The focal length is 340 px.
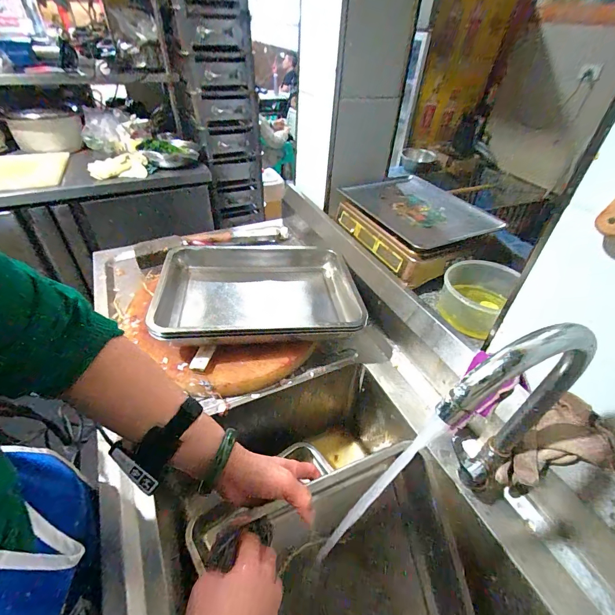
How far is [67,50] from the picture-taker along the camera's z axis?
4.491 ft

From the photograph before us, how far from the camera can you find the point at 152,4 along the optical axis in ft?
4.39

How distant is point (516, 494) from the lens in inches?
19.50

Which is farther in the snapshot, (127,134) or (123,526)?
(127,134)

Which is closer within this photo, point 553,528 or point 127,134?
point 553,528

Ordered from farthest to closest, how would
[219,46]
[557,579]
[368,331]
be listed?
[219,46] → [368,331] → [557,579]

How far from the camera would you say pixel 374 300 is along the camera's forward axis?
0.74m

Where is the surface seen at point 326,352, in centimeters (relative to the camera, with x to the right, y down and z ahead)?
(4.0, 9.4, 70.0)

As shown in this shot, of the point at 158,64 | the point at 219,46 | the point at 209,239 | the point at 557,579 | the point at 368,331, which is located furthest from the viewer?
the point at 158,64

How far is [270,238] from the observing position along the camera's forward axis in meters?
1.00

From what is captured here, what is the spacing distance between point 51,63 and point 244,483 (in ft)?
6.07

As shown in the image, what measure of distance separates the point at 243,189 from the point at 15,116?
3.309 ft

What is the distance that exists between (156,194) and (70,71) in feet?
2.03

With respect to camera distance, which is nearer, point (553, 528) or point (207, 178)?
point (553, 528)

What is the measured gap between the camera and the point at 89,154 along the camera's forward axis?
1.54m

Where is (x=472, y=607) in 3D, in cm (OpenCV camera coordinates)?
(22.9, 41.6, 47.0)

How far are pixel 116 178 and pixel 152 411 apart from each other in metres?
1.33

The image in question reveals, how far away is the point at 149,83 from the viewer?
1539 millimetres

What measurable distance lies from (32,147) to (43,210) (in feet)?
1.55

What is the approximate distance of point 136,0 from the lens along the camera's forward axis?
4.419 ft

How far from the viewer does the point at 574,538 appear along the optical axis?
0.45m

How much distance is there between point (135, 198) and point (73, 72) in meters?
0.59

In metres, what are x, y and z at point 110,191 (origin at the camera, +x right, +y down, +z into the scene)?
(-0.791, -0.466, 1.362)
